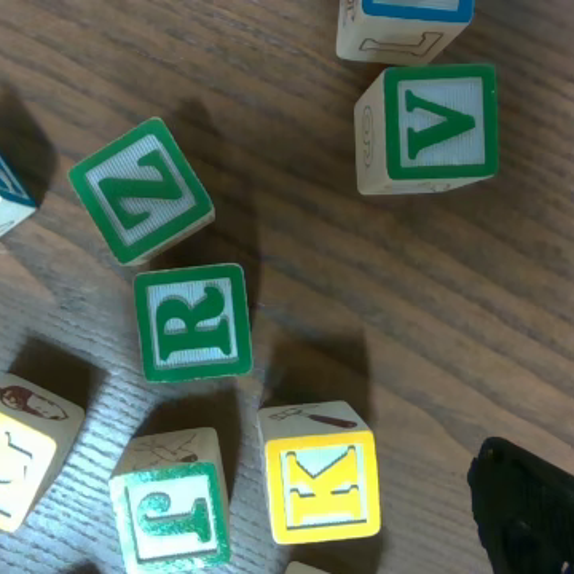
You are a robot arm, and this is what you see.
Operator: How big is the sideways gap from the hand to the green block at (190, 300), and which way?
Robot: 0.6 centimetres to the left
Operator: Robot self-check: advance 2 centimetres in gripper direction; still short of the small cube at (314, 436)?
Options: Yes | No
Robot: Yes
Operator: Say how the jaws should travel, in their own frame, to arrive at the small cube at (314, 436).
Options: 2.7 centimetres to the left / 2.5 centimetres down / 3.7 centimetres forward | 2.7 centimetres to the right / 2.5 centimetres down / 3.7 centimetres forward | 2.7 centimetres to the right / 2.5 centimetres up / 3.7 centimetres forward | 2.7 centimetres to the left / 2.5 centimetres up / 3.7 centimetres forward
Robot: 2.7 centimetres to the right / 2.5 centimetres down / 3.7 centimetres forward
